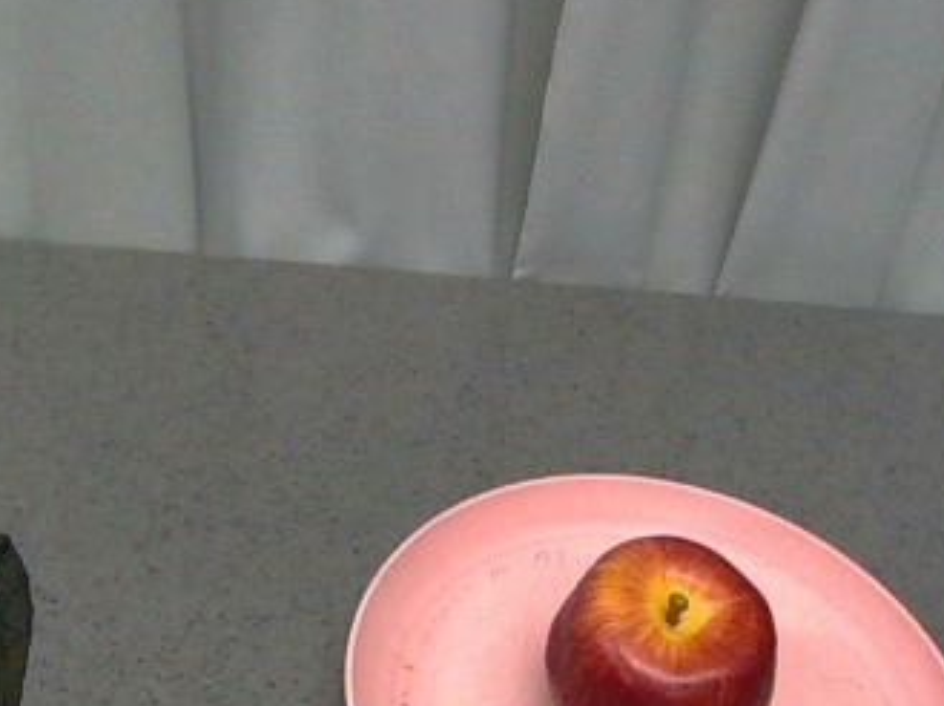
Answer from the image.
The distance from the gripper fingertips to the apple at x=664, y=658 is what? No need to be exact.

292 millimetres

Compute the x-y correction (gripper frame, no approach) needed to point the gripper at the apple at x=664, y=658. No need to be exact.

right: 80 millimetres, down: 201 millimetres

